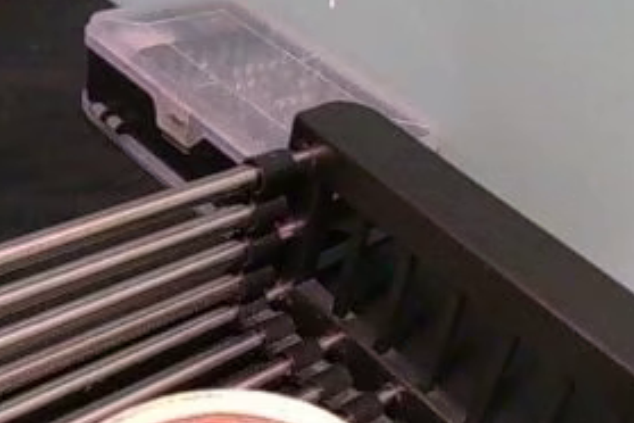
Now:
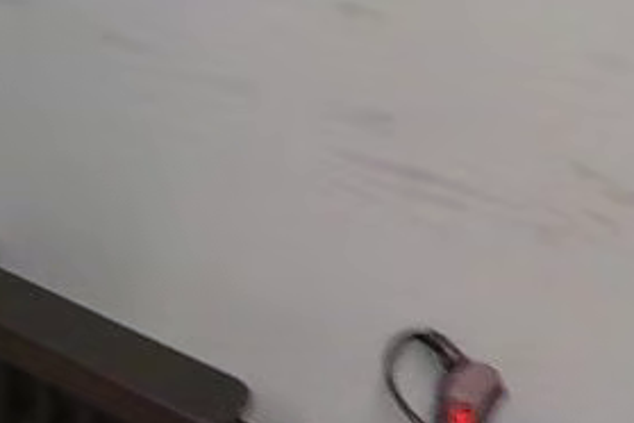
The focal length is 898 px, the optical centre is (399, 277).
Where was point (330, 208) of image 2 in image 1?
out of view
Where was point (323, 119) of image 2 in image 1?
out of view
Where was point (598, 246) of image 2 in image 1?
out of view
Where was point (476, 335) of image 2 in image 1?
out of view
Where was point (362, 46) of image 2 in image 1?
out of view
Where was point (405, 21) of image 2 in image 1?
out of view
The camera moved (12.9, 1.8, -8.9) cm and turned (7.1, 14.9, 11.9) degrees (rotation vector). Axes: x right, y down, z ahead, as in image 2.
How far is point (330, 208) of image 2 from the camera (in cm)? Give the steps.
In image 1: out of view, so can't triangulate
Depth by eye ≈ 39.4 cm
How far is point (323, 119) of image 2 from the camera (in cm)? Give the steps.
In image 1: out of view, so can't triangulate
Depth by eye ≈ 38.1 cm
